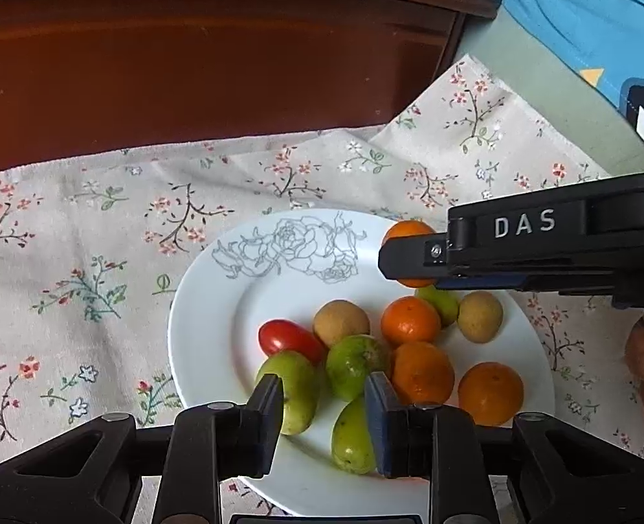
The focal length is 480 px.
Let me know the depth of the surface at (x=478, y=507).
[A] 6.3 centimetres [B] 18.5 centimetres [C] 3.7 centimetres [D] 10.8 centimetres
A
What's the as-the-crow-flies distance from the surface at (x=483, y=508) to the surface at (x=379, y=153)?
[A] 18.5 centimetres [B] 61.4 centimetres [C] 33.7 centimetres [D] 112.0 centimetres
C
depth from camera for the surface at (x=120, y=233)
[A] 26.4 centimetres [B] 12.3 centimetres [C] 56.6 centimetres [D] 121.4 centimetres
A
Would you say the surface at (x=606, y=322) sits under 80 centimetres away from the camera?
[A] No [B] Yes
B
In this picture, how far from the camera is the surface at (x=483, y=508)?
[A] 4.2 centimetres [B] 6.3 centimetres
B
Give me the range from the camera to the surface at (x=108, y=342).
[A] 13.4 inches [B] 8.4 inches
B
